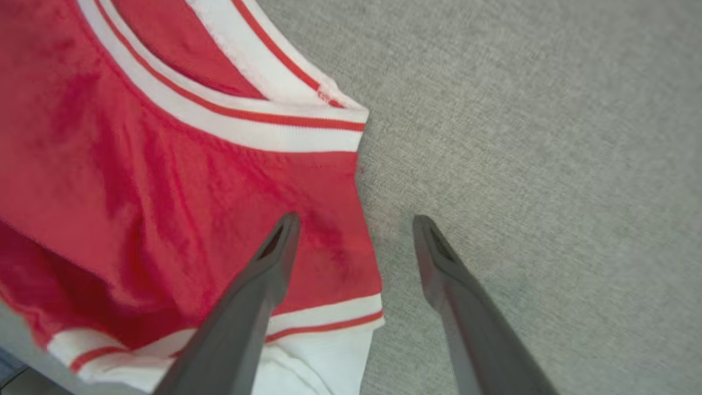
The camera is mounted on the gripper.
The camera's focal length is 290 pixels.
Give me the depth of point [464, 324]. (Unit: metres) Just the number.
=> 0.067
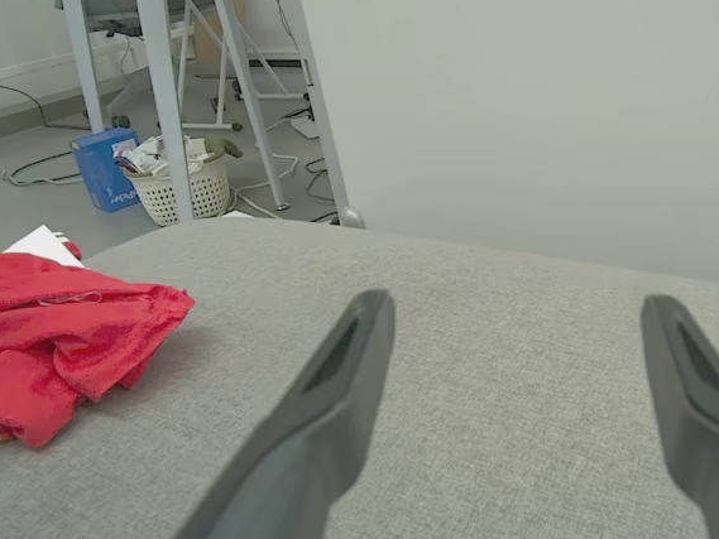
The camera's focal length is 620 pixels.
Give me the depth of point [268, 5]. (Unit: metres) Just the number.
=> 3.102
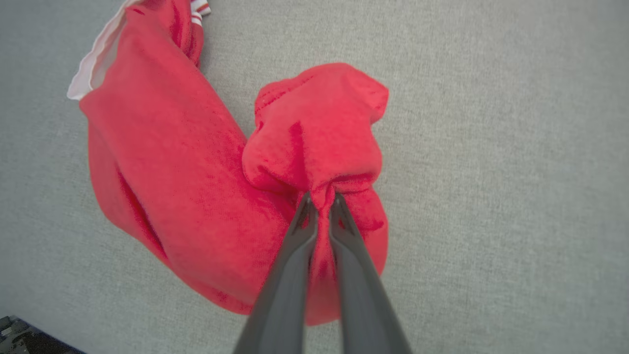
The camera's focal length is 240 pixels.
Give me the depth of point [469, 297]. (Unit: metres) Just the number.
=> 0.153
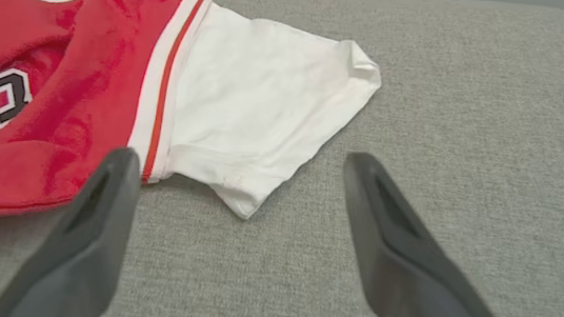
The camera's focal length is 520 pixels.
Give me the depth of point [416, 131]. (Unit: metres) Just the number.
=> 0.255
